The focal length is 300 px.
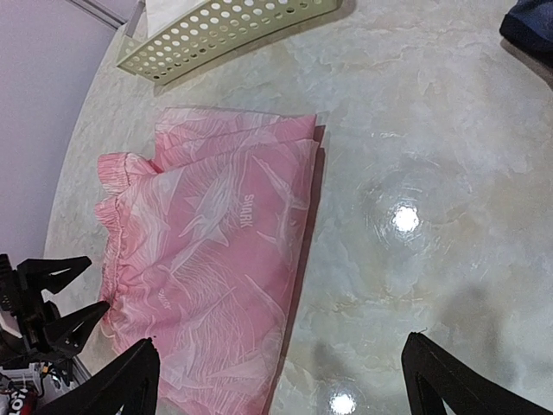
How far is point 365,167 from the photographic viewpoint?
0.704 feet

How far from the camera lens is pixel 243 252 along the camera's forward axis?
0.677ft

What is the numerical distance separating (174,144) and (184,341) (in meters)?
0.204

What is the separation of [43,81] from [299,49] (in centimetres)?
63.4

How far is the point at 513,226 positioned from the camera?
152 mm

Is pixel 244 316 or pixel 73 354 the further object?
pixel 73 354

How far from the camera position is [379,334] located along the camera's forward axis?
18.4 centimetres

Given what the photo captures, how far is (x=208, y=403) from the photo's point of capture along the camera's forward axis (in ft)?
0.656

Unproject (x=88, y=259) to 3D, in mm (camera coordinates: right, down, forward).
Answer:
(-220, 62, 290)

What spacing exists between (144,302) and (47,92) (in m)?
0.615

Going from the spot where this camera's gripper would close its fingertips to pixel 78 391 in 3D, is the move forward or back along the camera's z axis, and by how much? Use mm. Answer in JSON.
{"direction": "back", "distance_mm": 38}

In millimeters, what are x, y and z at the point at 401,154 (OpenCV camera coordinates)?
(91, -38, 202)

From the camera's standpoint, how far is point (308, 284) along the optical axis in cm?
21.9

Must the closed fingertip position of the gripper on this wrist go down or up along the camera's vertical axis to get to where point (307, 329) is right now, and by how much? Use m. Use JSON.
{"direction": "down", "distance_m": 0.042}

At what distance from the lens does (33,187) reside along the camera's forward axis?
532mm

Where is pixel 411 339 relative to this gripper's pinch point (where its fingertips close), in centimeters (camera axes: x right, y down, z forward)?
(4.6, -0.6, -0.4)

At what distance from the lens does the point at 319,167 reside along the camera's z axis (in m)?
0.234

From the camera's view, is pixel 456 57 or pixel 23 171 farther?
pixel 23 171

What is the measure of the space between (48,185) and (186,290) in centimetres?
60.2

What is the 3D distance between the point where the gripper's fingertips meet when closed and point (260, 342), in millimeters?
116

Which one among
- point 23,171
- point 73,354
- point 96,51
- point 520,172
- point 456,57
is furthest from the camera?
point 96,51

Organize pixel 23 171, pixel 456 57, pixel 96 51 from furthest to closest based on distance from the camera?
pixel 96 51 → pixel 23 171 → pixel 456 57

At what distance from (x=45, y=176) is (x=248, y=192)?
643 millimetres

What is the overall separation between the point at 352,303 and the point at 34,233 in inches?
29.05

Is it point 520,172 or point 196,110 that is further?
point 196,110

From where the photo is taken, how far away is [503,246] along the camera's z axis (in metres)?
0.154

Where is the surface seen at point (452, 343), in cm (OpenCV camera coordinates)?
(11.6, 9.1, 15.8)
